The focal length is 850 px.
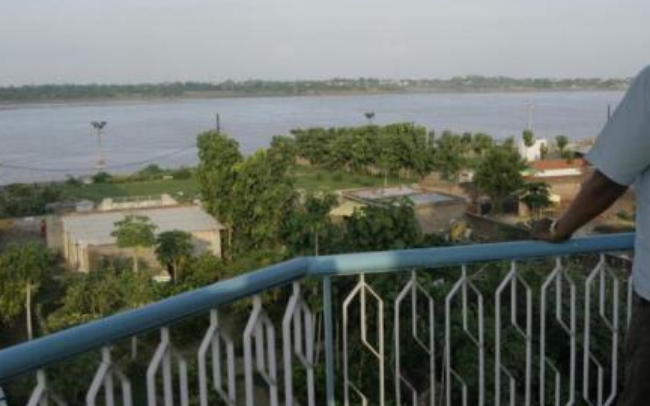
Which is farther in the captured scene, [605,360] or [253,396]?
[605,360]

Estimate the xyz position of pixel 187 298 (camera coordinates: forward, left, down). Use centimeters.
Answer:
(172, 28, 19)

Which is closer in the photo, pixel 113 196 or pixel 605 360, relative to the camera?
pixel 605 360

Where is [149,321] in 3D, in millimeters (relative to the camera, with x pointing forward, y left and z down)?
(1648, 338, 228)

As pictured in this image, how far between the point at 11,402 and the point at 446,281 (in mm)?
2914

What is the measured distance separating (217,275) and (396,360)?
19037mm

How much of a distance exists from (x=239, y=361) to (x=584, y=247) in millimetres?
1192

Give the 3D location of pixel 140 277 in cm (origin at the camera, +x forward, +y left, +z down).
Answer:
(1931, 415, 168)

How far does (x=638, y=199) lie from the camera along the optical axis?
73.8 inches

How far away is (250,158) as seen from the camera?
26.0 meters

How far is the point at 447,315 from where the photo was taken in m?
2.33

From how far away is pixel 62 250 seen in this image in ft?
92.8

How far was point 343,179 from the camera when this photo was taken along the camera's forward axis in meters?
54.2

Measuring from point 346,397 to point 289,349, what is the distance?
27 centimetres

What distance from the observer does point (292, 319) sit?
6.85 feet

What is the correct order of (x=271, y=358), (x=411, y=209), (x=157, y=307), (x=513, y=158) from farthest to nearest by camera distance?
1. (x=513, y=158)
2. (x=411, y=209)
3. (x=271, y=358)
4. (x=157, y=307)

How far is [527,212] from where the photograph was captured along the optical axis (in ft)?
107

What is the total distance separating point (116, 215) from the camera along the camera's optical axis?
27.1m

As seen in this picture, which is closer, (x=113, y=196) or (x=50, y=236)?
(x=50, y=236)

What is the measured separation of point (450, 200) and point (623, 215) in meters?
6.01

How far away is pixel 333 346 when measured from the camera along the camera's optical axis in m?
2.27

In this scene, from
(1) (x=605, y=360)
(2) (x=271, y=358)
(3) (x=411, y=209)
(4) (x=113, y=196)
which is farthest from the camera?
(4) (x=113, y=196)

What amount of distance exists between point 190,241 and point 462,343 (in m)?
17.2
